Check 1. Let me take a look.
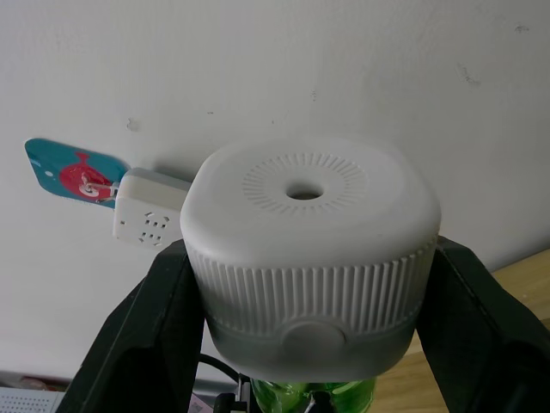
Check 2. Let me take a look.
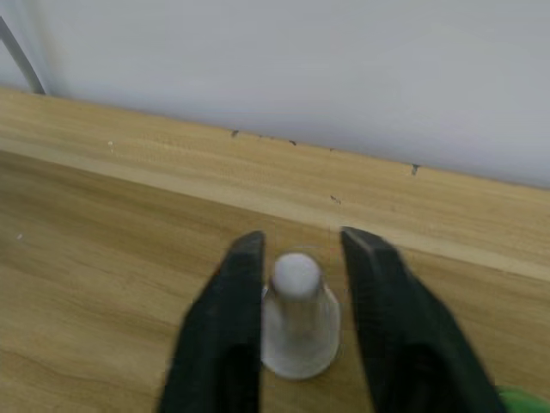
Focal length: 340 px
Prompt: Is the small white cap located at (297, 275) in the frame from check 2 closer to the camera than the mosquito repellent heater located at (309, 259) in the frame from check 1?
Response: no

